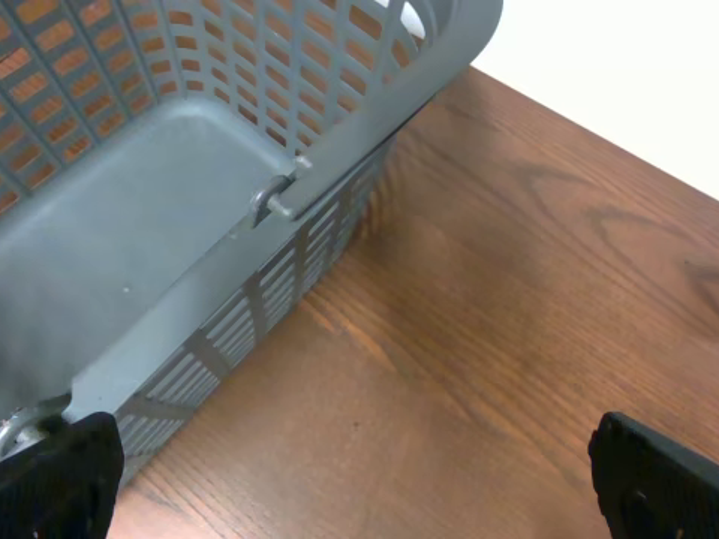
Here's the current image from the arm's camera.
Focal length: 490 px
fingertips—the grey basket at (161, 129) distance? (in metres) Just the number. 0.443
